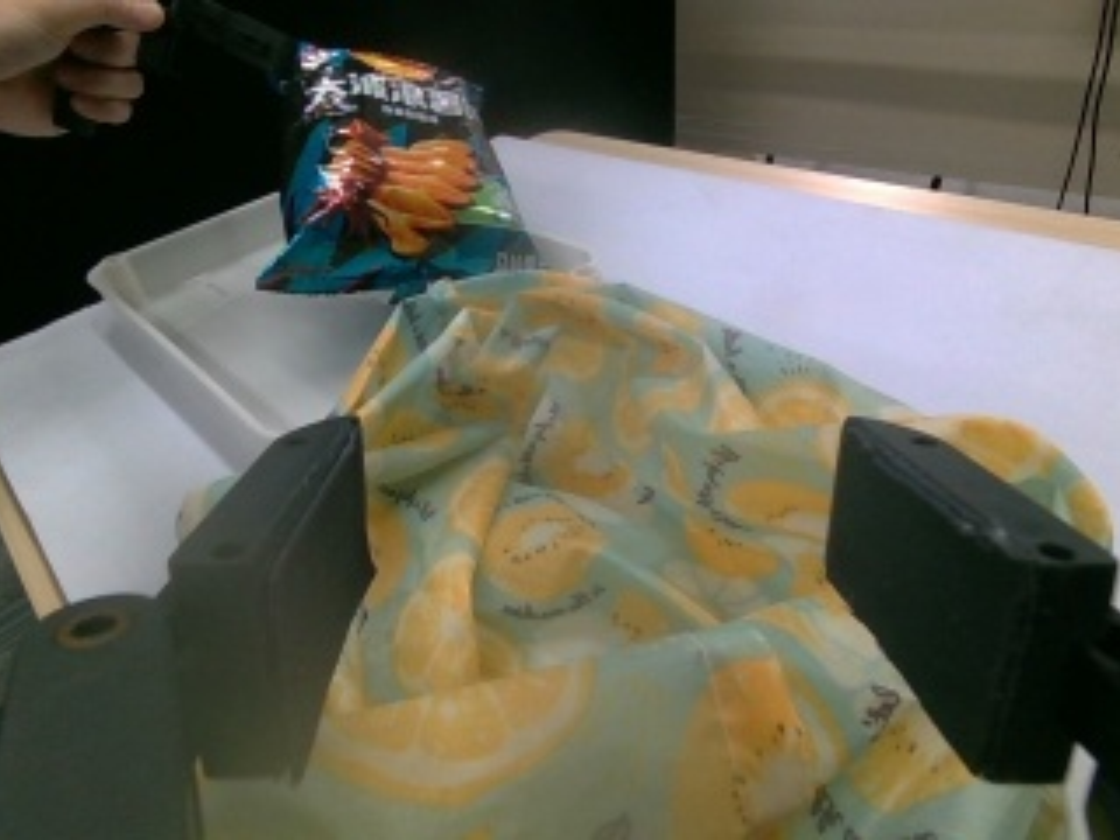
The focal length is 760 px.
<question>Do you know how wide the packet is?</question>
<answer>Approx. 12.0 centimetres</answer>
<question>Farther one, the fabric or the packet?</question>
<answer>The packet</answer>
